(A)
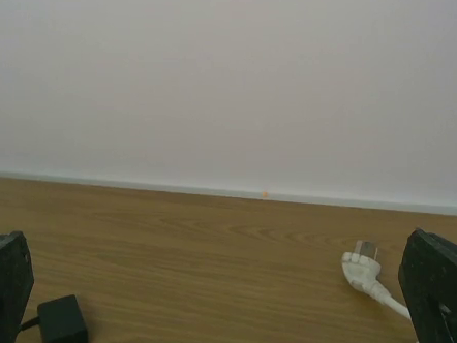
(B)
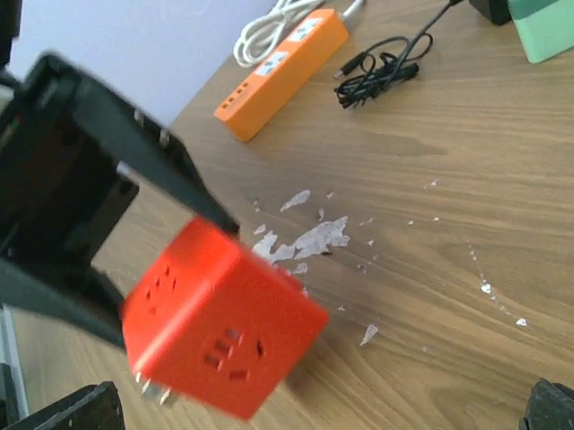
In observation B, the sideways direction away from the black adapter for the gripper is left.
